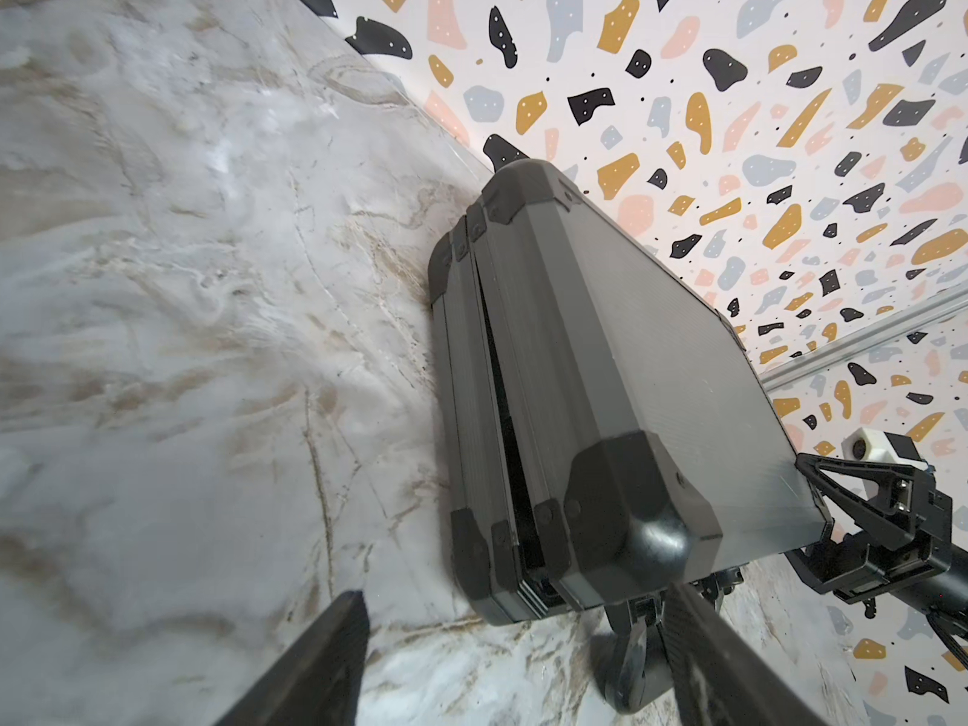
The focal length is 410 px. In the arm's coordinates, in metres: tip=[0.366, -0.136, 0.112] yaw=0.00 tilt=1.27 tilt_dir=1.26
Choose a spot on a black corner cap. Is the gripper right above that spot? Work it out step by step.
Black corner cap: pixel (635, 503)
Where the gripper would land: (333, 651)
Gap right in the image ≈ 0.041 m
Gap up in the image ≈ 0.032 m
Image right, in the arm's axes = (cos(yaw), sin(yaw)) = (cos(0.00), sin(0.00)) = (1.000, 0.000)
Image up, in the arm's axes = (-sin(yaw), cos(yaw)) = (0.000, 1.000)
Move = gap right * image right + gap up * image up = 0.041 * (1.000, 0.000) + 0.032 * (0.000, 1.000) = (0.041, 0.032) m
Goal = tip + move = (0.366, -0.136) + (0.041, 0.032) = (0.407, -0.104) m
Distance to move = sqrt(0.041^2 + 0.032^2) = 0.052 m
Lined up (within 0.02 m)? 0.052 >= 0.02, so no
